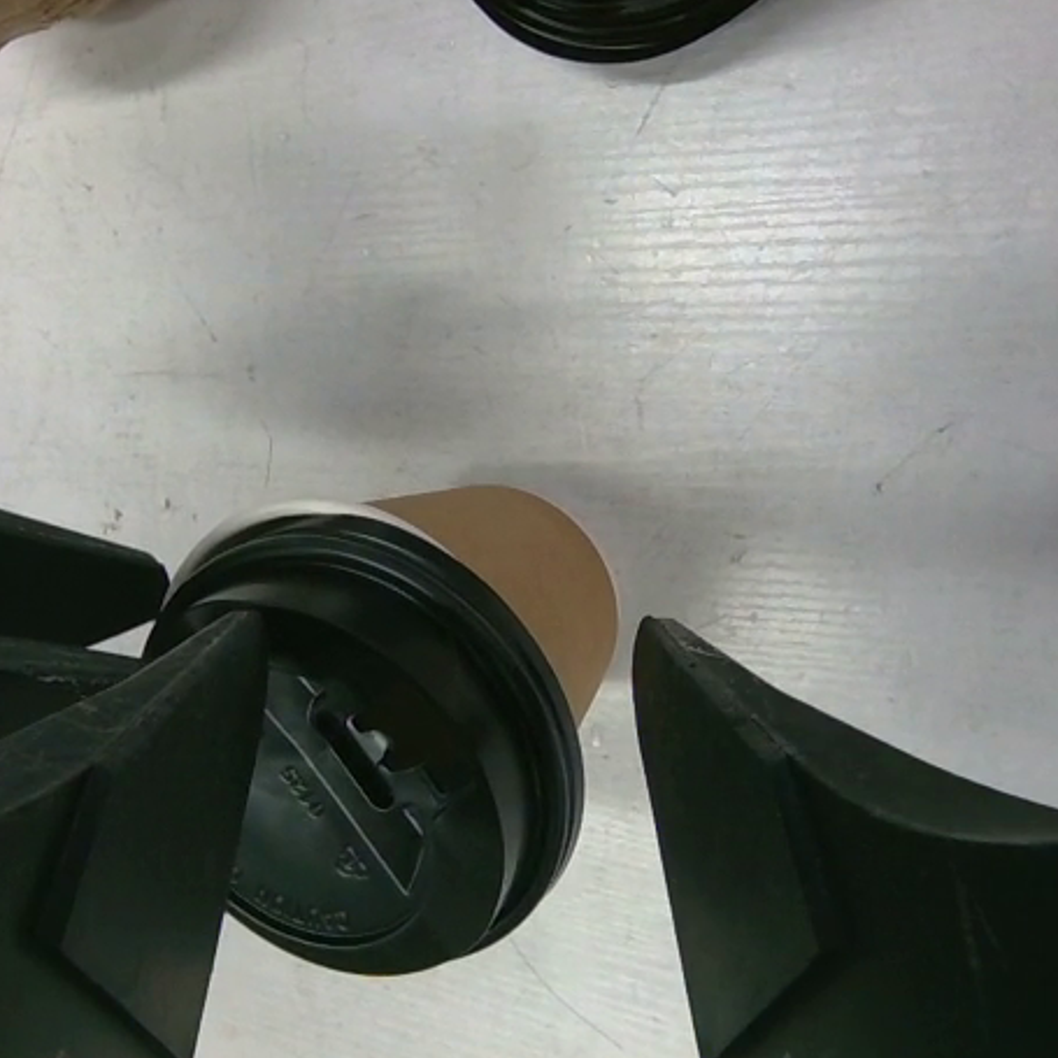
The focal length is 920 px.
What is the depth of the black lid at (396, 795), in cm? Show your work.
True size ≈ 8.0 cm
Edges: (308, 518), (448, 959)
Size in pixels = √((448 − 308)² + (959 − 518)²) = 463 px
Distance from the camera = focal length × true size ÷ size in pixels = 920 × 8.0 ÷ 463 = 15.9 cm
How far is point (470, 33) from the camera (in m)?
0.22
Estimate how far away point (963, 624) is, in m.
0.20
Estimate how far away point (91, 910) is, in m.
0.08
